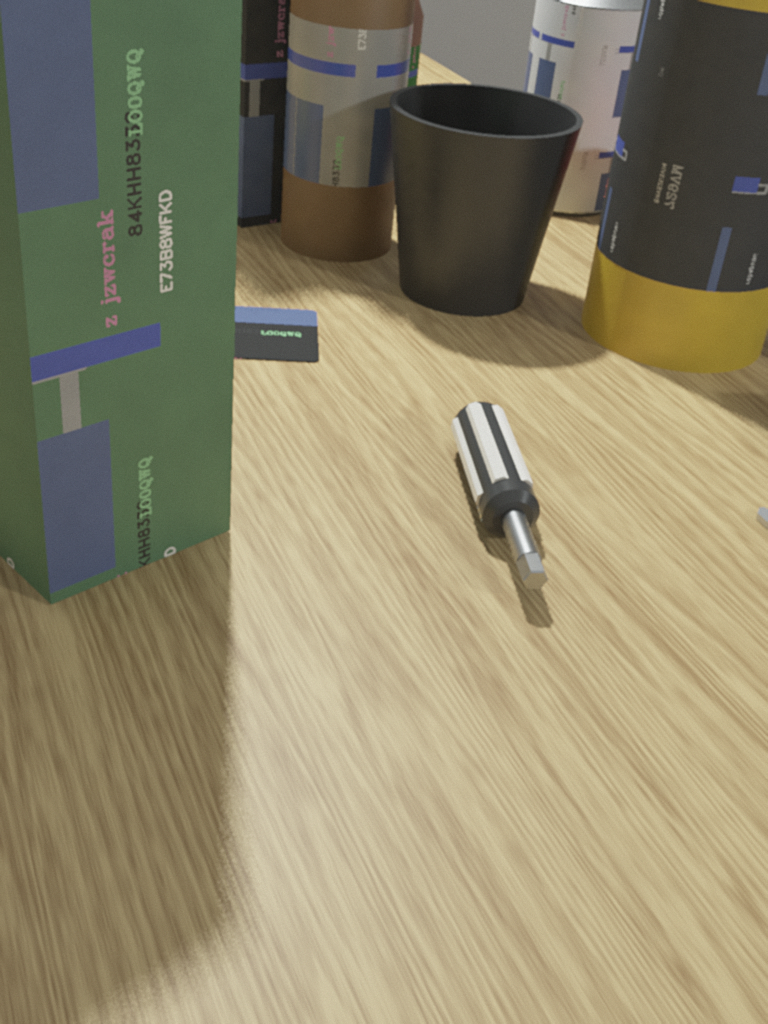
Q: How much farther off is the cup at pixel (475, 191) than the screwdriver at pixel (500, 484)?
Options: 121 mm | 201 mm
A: 121 mm
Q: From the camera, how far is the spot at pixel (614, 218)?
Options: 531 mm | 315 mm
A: 531 mm
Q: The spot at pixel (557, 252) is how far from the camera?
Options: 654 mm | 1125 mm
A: 654 mm
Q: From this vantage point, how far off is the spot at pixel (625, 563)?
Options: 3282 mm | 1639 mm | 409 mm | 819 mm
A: 409 mm
